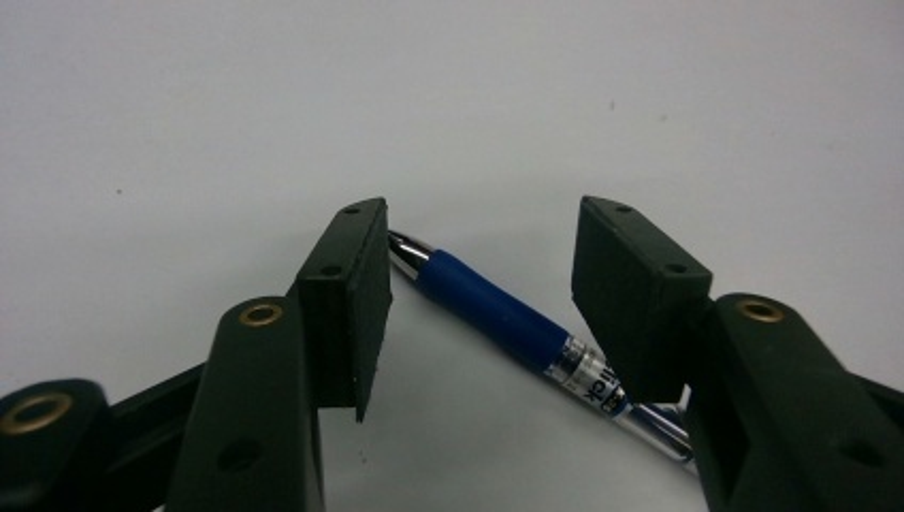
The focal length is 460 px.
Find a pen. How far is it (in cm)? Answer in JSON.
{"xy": [563, 357], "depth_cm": 10.9}
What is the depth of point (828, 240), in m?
0.151
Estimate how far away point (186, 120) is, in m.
0.136
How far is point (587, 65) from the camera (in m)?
0.174
